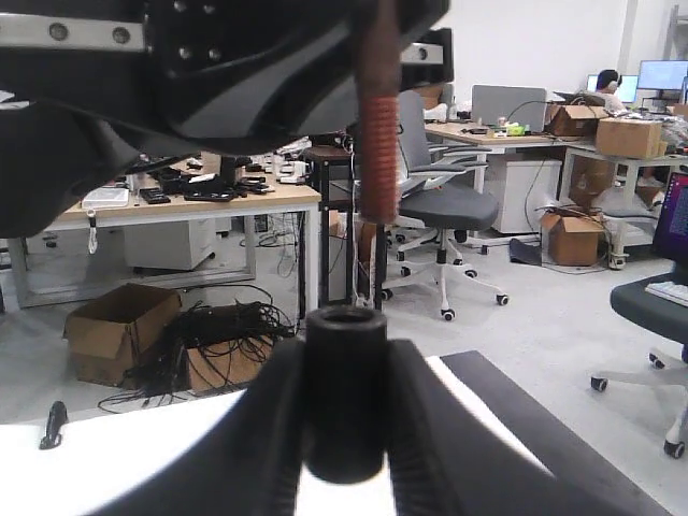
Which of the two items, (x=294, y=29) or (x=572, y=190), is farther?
(x=572, y=190)

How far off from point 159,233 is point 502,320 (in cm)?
178.8

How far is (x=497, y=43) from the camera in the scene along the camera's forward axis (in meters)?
4.438

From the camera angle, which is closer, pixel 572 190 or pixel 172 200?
pixel 172 200

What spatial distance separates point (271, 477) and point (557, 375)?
7.077ft

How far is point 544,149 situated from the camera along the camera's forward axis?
3.377m

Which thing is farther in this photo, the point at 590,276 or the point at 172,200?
the point at 590,276

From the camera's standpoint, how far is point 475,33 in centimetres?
436.3

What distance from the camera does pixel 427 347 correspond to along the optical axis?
2.187 metres

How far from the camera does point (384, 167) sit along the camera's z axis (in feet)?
0.359

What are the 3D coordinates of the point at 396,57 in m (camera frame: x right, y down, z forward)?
(0.010, -0.035, 0.106)

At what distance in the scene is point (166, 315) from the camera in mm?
2004

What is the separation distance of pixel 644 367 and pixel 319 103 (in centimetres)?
231.0

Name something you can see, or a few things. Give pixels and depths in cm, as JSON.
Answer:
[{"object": "sleeve", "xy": [344, 409], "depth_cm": 10.4}]

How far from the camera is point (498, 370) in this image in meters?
0.773

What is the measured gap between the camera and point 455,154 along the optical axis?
2.876 m

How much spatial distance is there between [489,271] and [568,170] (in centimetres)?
92.0

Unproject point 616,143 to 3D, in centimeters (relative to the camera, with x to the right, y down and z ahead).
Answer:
(147.4, -48.7, 288.8)
